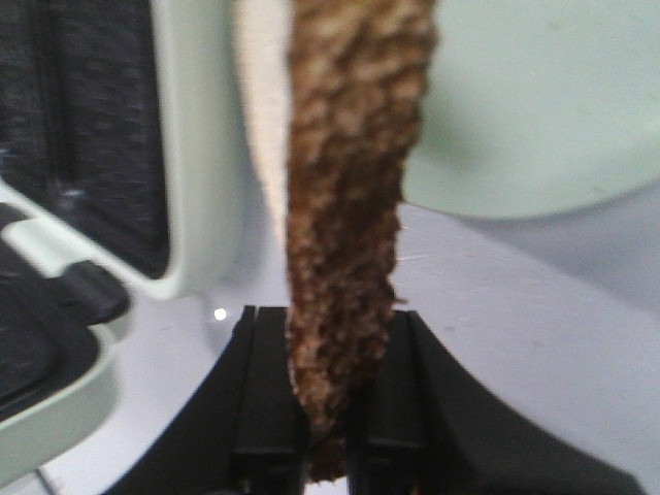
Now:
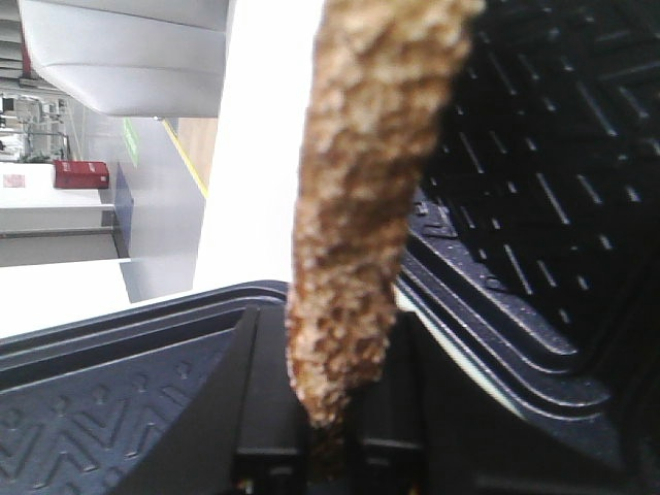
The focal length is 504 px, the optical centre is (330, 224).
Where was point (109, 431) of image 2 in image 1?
out of view
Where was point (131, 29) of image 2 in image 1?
out of view
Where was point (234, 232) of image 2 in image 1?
out of view
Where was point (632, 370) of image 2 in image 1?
[47, 161]
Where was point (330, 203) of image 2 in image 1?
moved
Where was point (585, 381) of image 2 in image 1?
[45, 177]
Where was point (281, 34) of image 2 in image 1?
out of view
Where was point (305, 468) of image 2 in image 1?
on the gripper
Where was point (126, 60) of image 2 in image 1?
out of view
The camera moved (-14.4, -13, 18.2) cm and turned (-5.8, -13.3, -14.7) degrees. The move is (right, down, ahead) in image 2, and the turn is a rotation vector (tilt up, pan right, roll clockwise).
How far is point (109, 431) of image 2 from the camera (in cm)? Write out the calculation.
Same point in image 1: out of view, so can't triangulate
Depth by eye ≈ 15.4 cm
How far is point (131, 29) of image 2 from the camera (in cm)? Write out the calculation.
Same point in image 1: out of view, so can't triangulate
Depth by eye ≈ 120.9 cm
